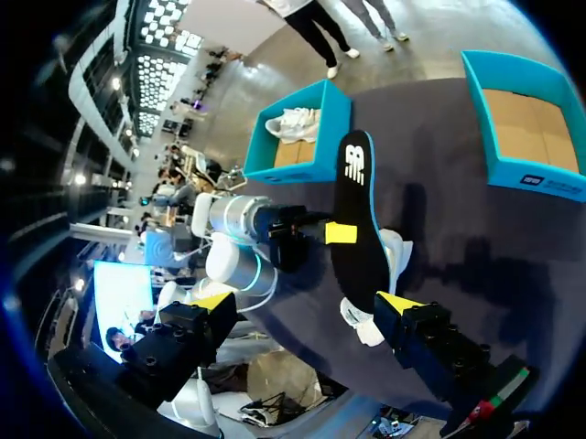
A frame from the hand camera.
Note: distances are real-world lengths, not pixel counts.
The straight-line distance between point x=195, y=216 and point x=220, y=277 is 62 in.
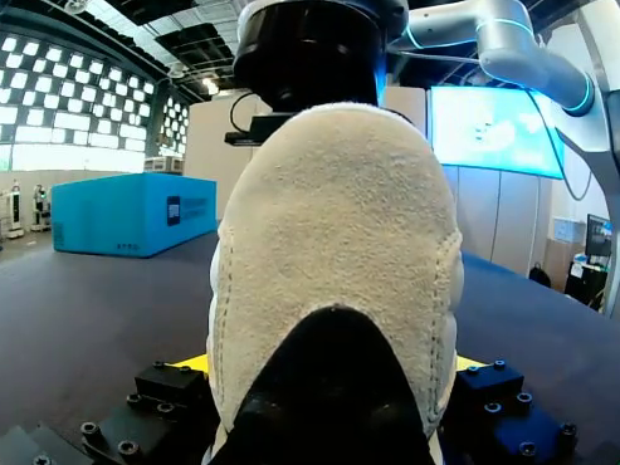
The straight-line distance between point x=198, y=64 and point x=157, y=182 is 223 in.
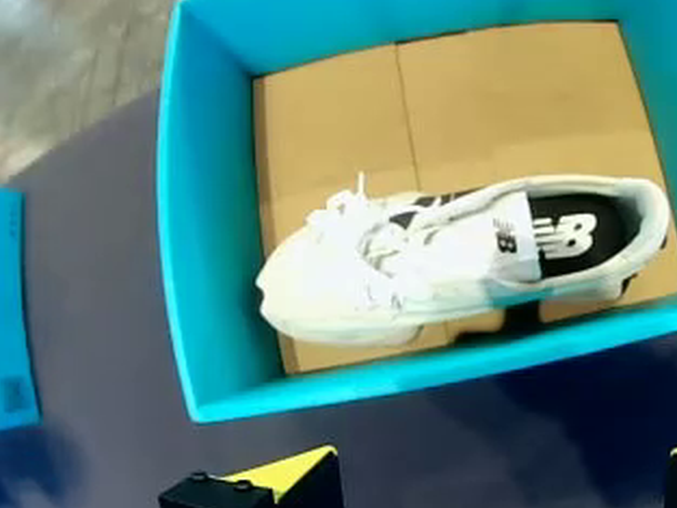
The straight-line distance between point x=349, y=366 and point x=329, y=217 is 5 in.
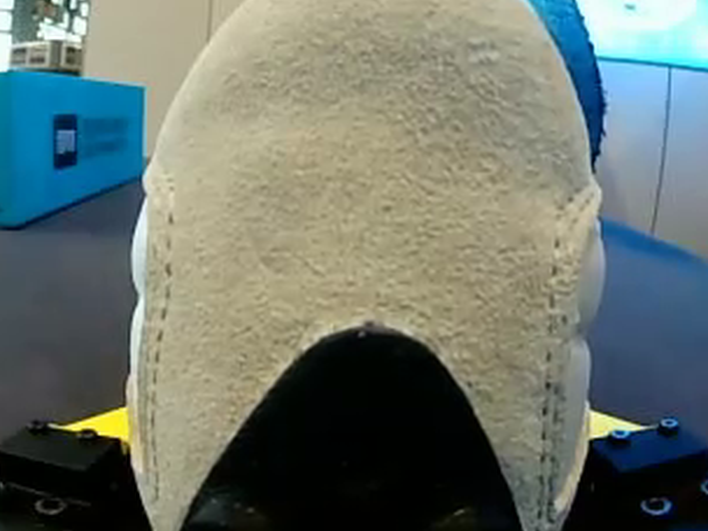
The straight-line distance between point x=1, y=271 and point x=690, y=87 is 108 in.
